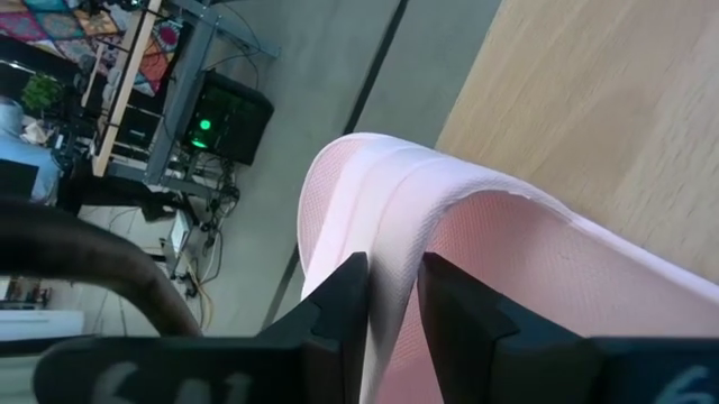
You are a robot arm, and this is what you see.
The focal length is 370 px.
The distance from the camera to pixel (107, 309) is 13.9 feet.
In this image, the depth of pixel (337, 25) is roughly 6.9 feet.
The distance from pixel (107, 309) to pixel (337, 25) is 13.8 feet.
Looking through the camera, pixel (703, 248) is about 0.3 feet away.
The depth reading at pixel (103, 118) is 7.5 feet.
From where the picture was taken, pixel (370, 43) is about 6.1 feet away.
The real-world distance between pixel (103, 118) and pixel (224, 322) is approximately 4.9 feet.
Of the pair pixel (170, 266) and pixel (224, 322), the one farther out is pixel (170, 266).
